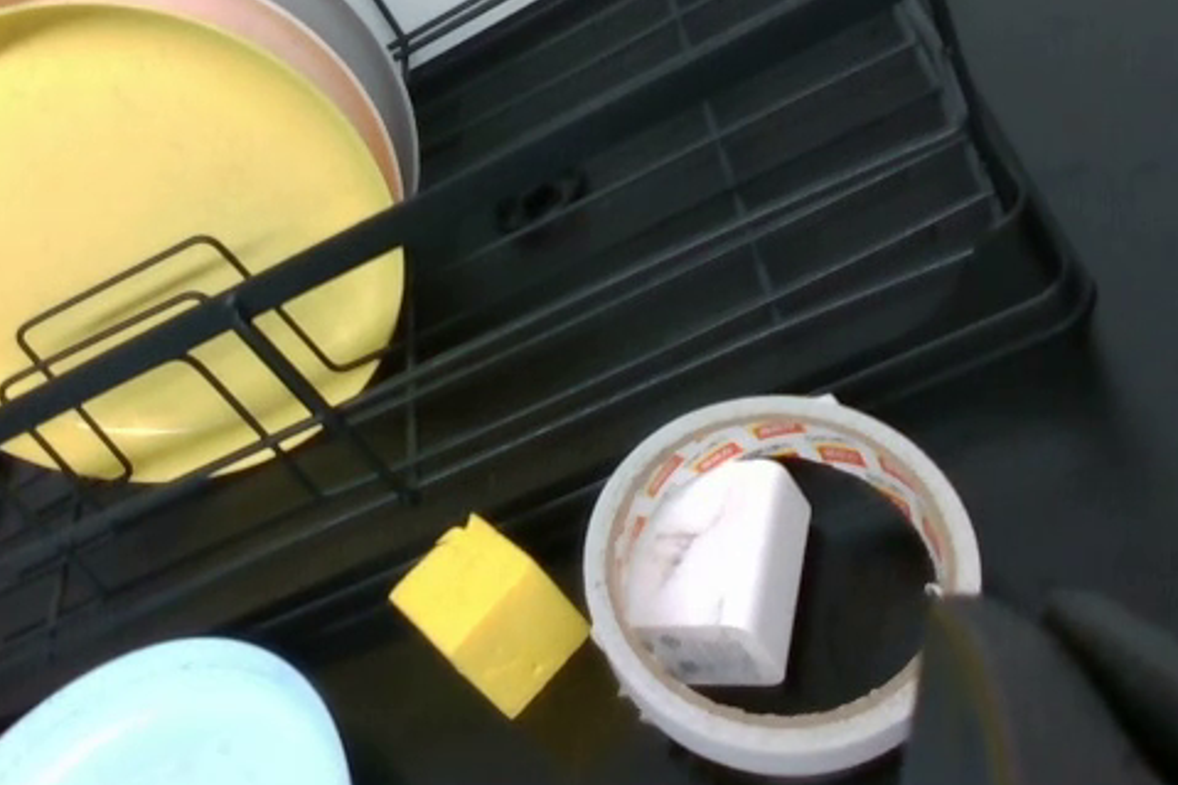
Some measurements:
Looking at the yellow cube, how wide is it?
About 0.05 meters.
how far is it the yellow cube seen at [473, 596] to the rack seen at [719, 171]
Roughly 0.20 meters.
